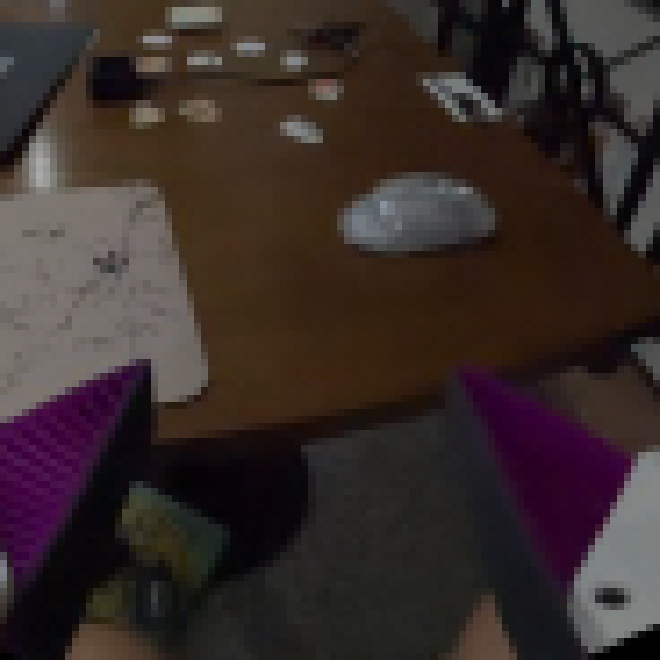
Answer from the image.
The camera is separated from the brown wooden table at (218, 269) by 17.2 inches.
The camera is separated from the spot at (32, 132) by 20.4 inches.
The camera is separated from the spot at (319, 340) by 15.8 inches.
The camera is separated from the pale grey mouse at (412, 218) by 18.2 inches.
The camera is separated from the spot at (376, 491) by 46.8 inches.
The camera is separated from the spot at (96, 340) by 14.7 inches.
